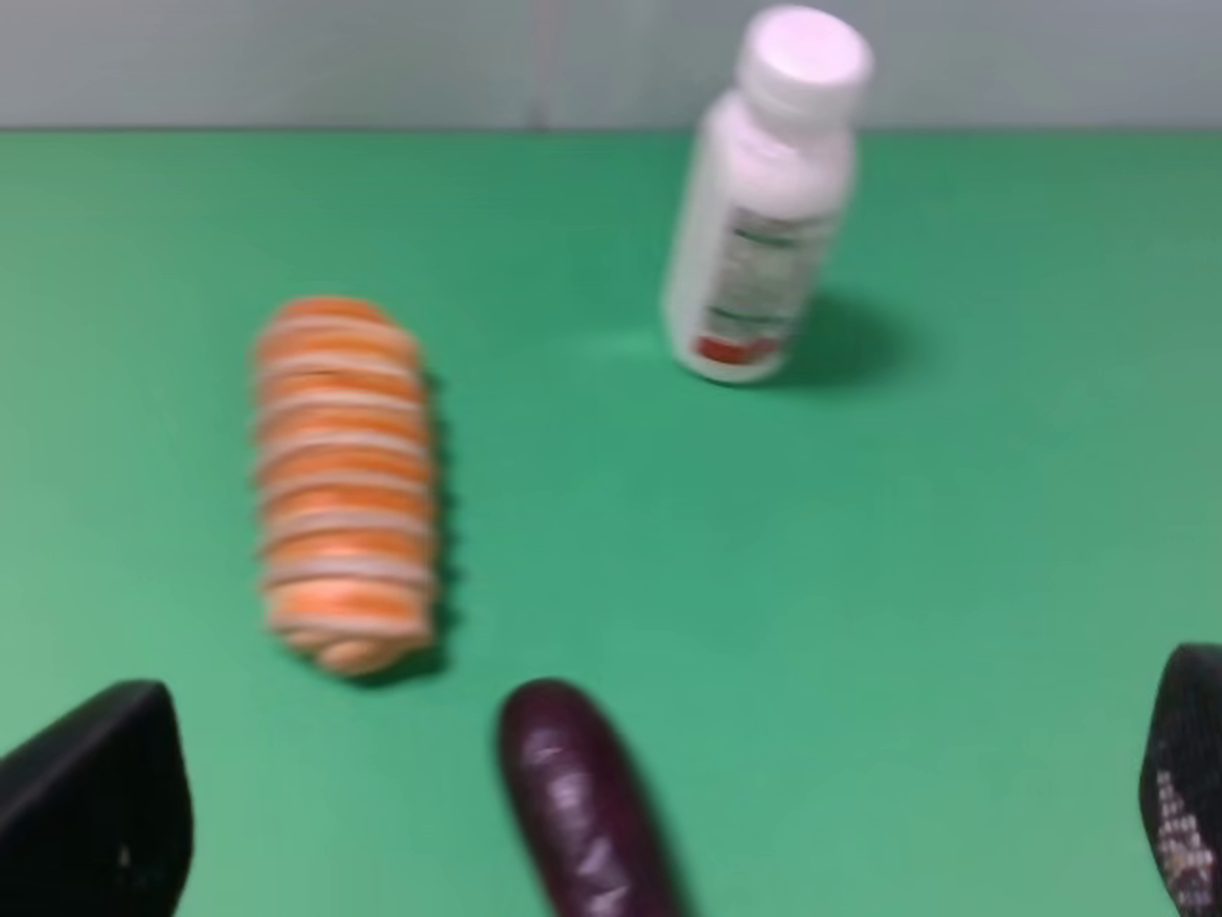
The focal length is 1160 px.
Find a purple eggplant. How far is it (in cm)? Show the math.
Pixel: (587, 826)
Edge pixels: (522, 832), (639, 785)
Span in pixels = √((639 − 522)² + (832 − 785)²) = 126 px
True span ≈ 3.5 cm
Depth = focal length × true span ÷ span in pixels = 1160 × 3.5 ÷ 126 = 32.2 cm
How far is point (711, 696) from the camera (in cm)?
35.4
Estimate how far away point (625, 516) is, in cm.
38.9
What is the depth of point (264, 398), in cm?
38.2
